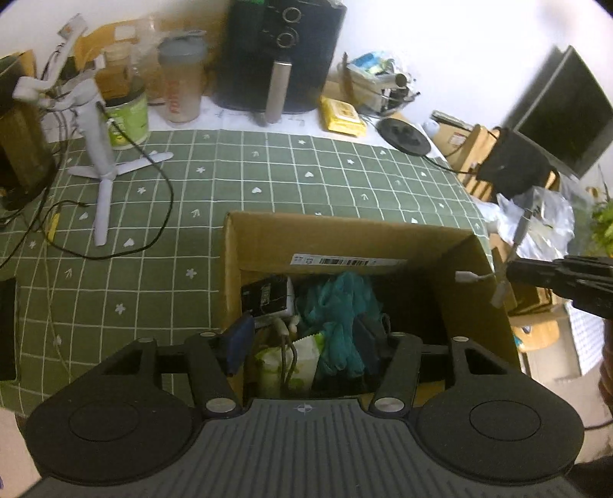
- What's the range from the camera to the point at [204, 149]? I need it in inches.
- It's roughly 18.7 inches from the lens.
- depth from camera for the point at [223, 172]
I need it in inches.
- 17.9 inches.
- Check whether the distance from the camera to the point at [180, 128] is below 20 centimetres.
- No.
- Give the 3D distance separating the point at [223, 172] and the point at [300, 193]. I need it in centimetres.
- I'd say 13.7 centimetres.
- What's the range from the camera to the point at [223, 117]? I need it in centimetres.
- The camera is 54.1 centimetres from the point at [223, 117].
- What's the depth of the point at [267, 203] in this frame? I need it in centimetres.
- The depth is 44.0 centimetres.
